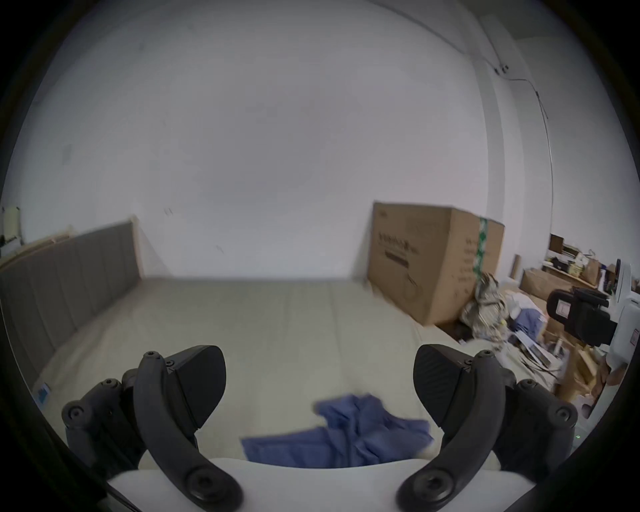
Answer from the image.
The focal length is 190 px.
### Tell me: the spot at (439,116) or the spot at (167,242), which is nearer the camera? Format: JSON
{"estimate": "spot at (167,242)"}

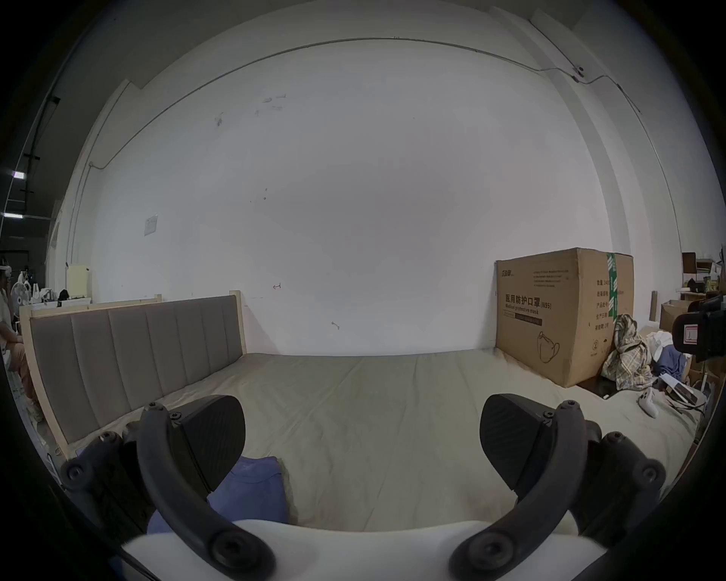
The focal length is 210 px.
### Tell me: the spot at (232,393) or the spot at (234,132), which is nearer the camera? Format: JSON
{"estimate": "spot at (232,393)"}

